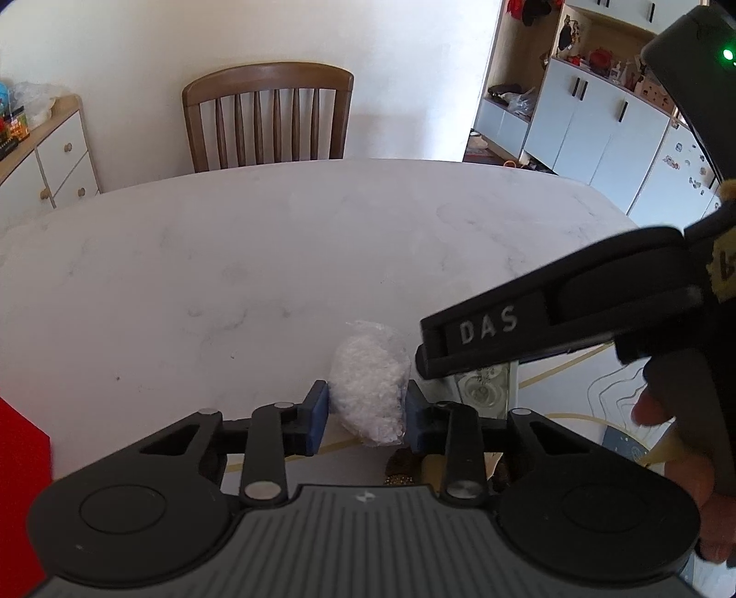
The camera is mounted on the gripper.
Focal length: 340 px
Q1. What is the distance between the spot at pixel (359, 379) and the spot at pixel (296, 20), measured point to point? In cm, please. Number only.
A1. 97.6

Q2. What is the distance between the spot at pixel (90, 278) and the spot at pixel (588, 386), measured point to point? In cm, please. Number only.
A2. 38.1

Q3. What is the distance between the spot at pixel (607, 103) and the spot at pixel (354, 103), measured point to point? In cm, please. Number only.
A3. 167.1

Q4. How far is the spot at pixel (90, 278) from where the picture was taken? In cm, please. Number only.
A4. 21.0

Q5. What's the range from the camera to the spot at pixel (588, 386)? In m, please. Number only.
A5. 0.198

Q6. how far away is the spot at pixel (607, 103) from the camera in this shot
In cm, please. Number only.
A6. 140.6

